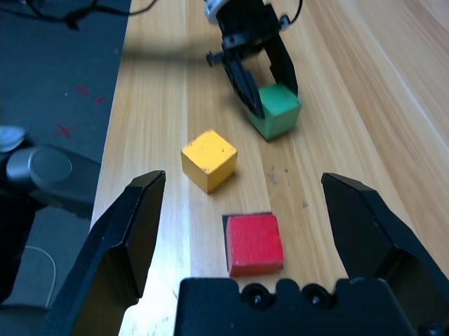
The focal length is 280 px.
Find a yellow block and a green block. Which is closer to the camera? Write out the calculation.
Yellow block: at (208, 157), depth ≈ 25.8 cm
Green block: at (281, 103), depth ≈ 29.7 cm
Compare the depths: 25.8 < 29.7
Closer: yellow block
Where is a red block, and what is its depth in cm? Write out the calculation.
Pixel: (253, 239)
Edges: (252, 215), (256, 274)
Apparent size = √((256 − 252)² + (274 − 215)²) = 59 px
Physical size ≈ 4.9 cm
Depth = focal length × physical size / apparent size = 280 × 4.9 / 59 = 23.3 cm
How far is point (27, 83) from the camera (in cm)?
139.8
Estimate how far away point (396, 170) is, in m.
0.302
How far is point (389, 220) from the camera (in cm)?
8.7
